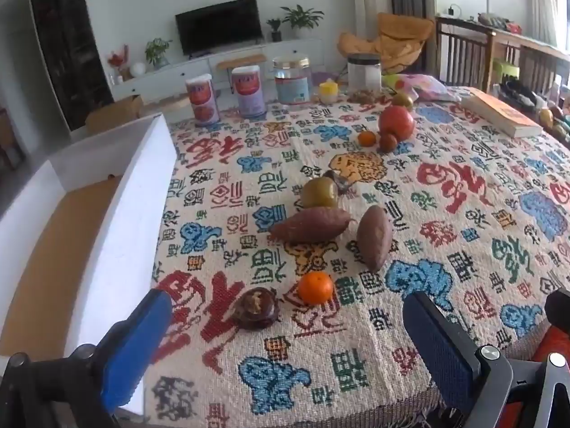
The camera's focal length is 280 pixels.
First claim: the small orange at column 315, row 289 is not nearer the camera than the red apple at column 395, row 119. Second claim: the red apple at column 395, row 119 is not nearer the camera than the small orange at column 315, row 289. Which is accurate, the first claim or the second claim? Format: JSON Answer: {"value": "the second claim"}
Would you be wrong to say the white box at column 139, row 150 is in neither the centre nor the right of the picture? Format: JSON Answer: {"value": "no"}
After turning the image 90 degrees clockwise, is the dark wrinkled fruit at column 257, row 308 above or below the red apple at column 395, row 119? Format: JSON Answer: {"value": "above"}
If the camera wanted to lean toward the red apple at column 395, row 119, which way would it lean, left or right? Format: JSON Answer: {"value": "right"}
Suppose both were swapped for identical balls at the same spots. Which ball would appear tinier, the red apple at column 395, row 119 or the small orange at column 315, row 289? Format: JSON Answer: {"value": "the red apple"}
